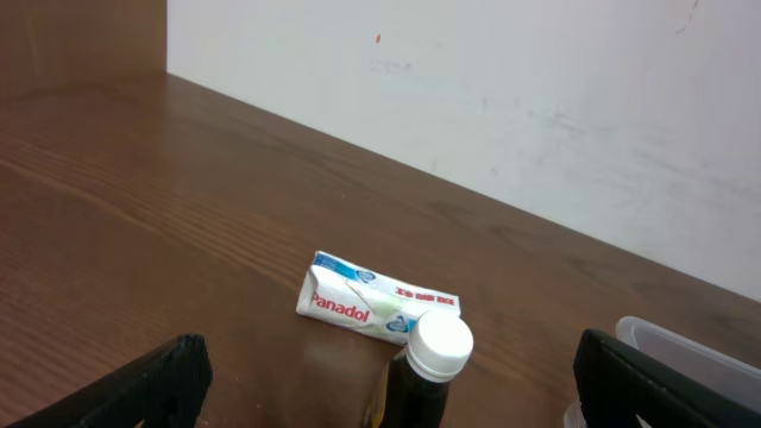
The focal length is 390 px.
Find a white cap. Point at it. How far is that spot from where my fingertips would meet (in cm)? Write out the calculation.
Where the fingertips would meet: at (379, 351), depth ~ 9.5 cm
White cap: at (440, 345), depth ~ 18.3 cm
Forward = object depth - fingertip depth = 18.3 - 9.5 = 8.8 cm
Right of the fingertips ~ 2.8 cm
Down from the fingertips ~ 2.8 cm
Distance = sqrt(forward**2 + right**2 + down**2) = sqrt(8.8**2 + 2.8**2 + 2.8**2) = 9.6 cm
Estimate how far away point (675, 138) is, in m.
0.514
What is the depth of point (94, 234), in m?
0.327
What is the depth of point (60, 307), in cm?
26.3
